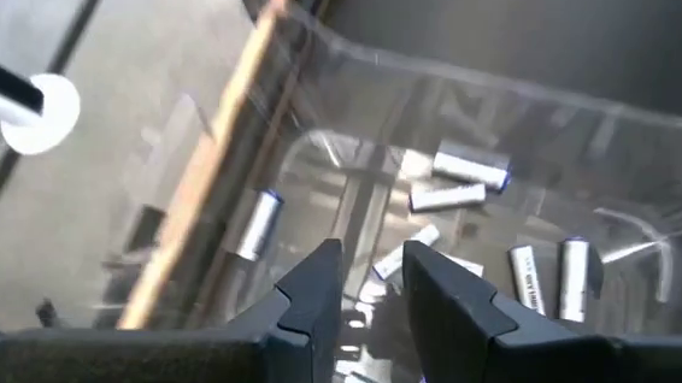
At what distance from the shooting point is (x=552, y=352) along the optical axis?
0.147ft

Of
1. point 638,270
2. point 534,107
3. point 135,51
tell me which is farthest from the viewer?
point 135,51

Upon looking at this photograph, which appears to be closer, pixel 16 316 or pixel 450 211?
pixel 450 211

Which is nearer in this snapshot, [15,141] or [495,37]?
[495,37]

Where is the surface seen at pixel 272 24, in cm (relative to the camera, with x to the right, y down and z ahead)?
(-4.9, -12.1, 28.2)

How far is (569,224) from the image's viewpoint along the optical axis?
0.721 ft

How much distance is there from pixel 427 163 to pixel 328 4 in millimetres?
146

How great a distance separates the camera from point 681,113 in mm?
227

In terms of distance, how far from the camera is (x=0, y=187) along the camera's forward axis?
1321 millimetres

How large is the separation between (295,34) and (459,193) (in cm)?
16.3

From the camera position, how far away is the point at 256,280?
0.24 metres

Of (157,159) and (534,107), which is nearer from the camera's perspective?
(534,107)

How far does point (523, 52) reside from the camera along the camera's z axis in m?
0.25

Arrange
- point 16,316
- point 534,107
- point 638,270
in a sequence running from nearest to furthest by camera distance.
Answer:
point 638,270 → point 534,107 → point 16,316

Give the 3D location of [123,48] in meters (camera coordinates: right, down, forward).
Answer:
(-0.787, -0.516, 1.391)

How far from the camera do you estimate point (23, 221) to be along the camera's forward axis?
1.27 m

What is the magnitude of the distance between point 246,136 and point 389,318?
0.490 ft

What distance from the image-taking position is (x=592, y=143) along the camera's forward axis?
231mm

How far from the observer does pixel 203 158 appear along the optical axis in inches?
10.37

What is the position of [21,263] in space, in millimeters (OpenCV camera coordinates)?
(-1029, 230, 1228)

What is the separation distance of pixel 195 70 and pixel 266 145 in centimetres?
119.7

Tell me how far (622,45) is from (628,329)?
0.17 m

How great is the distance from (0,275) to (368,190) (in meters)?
1.51
